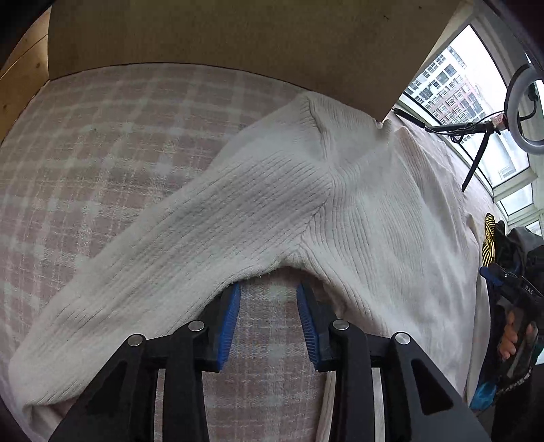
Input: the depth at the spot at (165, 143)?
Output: Depth: 0.145m.
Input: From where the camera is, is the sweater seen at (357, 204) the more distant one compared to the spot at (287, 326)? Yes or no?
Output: yes
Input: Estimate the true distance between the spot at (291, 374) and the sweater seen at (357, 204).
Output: About 0.144m apart.
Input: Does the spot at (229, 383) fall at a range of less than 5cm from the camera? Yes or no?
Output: no
